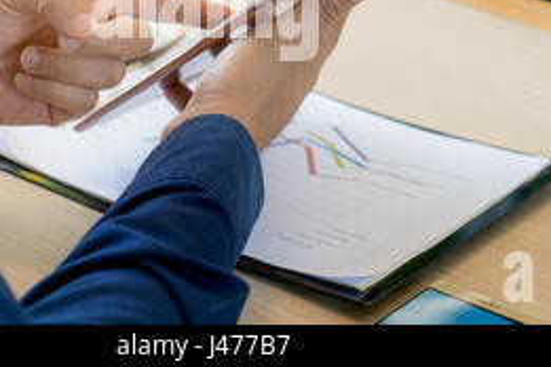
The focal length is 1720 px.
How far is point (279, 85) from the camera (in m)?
0.86
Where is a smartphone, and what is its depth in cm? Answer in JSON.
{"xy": [444, 311], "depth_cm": 79.9}
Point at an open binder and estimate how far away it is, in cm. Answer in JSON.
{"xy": [290, 157], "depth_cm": 91.9}
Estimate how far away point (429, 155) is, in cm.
92.7
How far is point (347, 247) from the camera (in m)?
0.84
